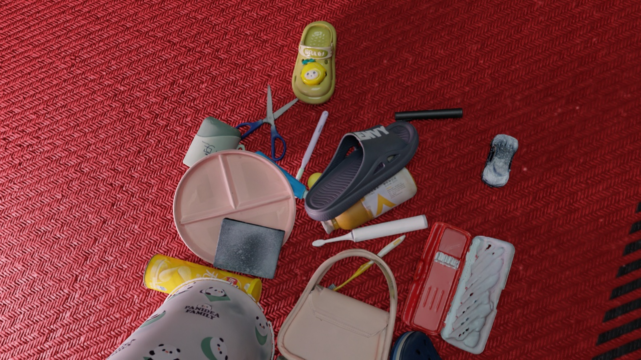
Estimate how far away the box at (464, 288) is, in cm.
82.0
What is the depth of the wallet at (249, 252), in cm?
86.9
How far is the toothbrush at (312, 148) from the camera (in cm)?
92.7
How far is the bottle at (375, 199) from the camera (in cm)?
86.7
